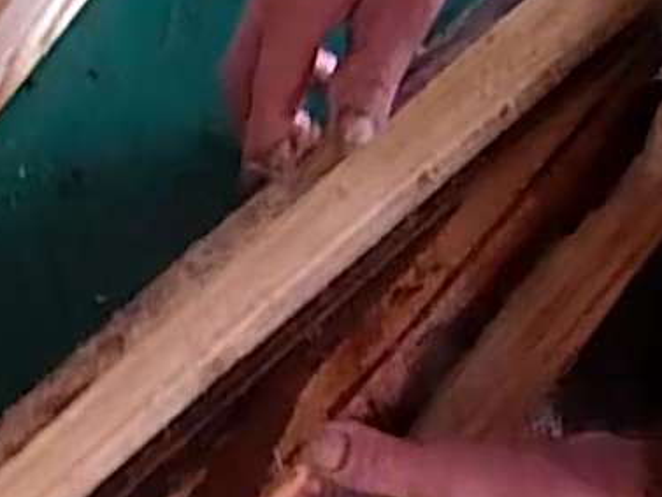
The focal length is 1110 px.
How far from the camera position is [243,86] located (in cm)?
46.5

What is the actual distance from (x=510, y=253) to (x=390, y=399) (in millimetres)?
84

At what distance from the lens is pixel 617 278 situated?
475 millimetres

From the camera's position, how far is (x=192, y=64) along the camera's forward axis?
21.50 inches

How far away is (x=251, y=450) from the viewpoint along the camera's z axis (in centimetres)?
45.4

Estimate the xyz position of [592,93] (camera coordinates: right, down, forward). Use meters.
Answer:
(0.113, -0.066, 0.504)

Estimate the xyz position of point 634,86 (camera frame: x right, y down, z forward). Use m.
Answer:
(0.131, -0.068, 0.502)

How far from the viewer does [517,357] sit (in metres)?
0.47

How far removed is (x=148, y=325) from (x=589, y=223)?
0.636 feet

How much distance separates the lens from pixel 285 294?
1.484 feet

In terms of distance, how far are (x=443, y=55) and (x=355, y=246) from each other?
0.08 meters

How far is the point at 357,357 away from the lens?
45.5cm

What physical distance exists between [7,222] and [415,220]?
19.6cm

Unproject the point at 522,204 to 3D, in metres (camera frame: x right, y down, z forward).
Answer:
(0.079, -0.017, 0.474)

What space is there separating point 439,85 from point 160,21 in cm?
16.5

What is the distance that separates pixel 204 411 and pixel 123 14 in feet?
0.71

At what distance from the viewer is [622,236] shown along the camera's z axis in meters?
0.48

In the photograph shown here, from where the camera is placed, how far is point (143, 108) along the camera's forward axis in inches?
21.34
